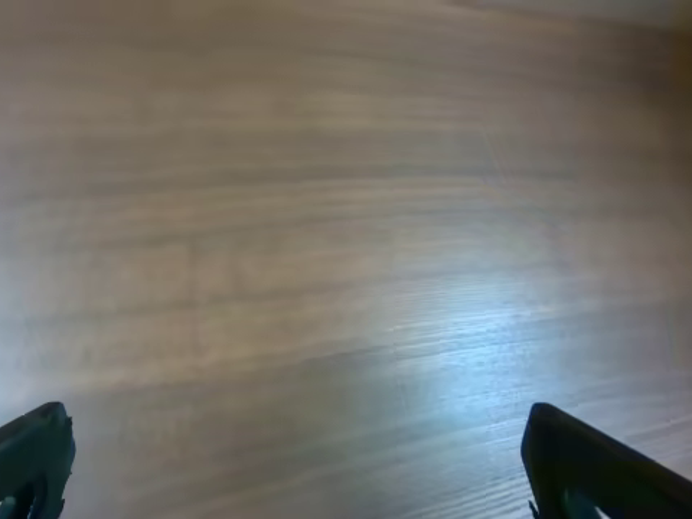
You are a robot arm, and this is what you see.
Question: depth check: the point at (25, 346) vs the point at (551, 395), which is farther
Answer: the point at (551, 395)

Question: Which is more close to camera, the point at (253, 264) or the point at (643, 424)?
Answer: the point at (253, 264)

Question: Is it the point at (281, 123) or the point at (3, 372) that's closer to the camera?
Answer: the point at (3, 372)

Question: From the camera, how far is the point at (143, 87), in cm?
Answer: 37.7 cm

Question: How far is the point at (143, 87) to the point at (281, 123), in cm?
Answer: 12.1 cm

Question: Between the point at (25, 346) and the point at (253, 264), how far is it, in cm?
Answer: 16.8 cm

